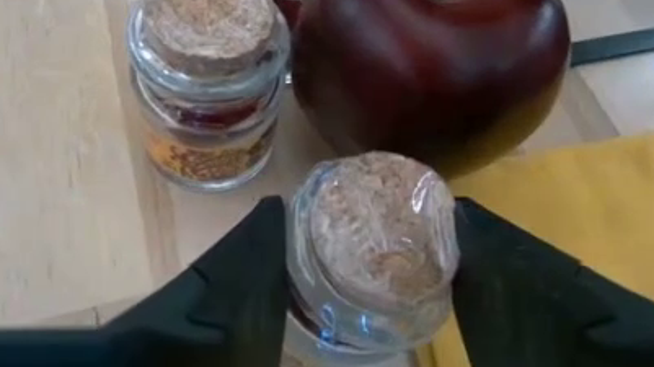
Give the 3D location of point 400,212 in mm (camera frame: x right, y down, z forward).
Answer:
(13, 5, 99)

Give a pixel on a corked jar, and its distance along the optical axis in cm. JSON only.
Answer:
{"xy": [371, 248], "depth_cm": 9.6}

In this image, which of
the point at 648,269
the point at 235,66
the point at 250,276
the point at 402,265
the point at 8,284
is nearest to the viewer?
the point at 250,276

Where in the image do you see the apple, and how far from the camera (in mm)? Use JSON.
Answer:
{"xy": [434, 28], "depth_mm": 113}

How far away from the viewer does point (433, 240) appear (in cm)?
9.8

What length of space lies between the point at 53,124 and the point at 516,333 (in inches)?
5.72

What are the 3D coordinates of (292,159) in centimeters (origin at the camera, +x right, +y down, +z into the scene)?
(-1.1, -0.8, 17.1)

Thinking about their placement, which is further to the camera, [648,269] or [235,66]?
[648,269]

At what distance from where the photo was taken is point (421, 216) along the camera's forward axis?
0.10 m

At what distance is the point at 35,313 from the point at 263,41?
0.302 feet

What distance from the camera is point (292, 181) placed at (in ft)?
0.55

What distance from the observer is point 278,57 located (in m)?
0.13

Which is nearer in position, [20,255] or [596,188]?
[20,255]

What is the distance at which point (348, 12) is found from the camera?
120 mm

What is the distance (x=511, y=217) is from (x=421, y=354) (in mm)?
52

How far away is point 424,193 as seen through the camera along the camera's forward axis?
10.1 centimetres

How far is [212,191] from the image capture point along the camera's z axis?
161mm

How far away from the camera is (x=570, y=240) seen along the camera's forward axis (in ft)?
0.56
